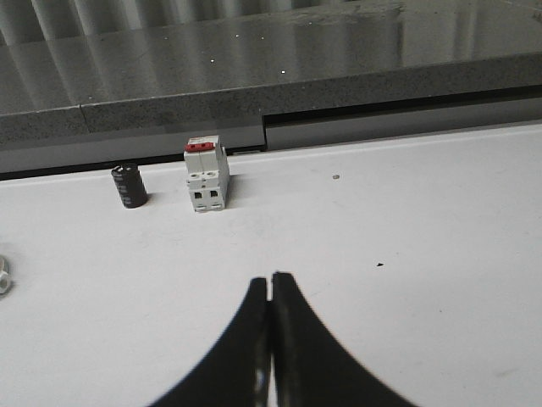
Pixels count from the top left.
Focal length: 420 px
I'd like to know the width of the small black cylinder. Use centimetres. 2.8 cm
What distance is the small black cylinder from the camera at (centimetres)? 47.9 cm
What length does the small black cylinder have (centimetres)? 5.2 cm
